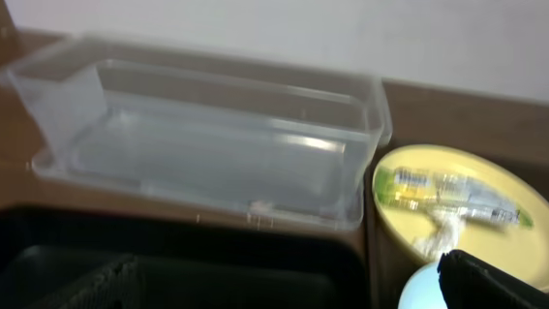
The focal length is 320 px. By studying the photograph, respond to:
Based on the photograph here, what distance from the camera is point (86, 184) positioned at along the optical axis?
0.309 meters

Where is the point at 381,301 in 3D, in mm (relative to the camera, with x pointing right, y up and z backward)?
(83, -113, -235)

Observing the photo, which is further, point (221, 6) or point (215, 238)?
point (221, 6)

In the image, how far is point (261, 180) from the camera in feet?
1.073

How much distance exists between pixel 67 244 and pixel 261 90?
11.69 inches

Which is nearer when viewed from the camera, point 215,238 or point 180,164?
point 215,238

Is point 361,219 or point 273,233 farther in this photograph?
point 361,219

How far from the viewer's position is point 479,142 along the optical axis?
0.437 metres

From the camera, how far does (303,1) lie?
516 millimetres

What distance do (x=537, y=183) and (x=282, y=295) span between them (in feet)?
1.165

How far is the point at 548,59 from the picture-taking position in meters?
0.519

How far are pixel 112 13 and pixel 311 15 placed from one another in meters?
0.351

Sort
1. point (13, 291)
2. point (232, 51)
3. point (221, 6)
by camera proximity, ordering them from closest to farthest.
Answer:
point (13, 291)
point (221, 6)
point (232, 51)

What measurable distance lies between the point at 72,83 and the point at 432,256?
38.2 centimetres

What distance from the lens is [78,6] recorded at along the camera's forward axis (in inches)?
22.43

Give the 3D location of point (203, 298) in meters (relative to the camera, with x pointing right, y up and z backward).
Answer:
(-0.051, -0.104, -0.228)

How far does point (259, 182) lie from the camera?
0.324 m

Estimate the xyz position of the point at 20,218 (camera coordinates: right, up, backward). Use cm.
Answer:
(-18.8, -4.8, -24.1)

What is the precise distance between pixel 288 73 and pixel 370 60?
0.496 feet

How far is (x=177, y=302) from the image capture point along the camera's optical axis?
0.225m

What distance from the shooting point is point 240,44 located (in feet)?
1.878

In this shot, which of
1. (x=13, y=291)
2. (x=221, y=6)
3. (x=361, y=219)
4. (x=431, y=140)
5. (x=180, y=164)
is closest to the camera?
(x=13, y=291)

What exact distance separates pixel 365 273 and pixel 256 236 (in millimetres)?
83
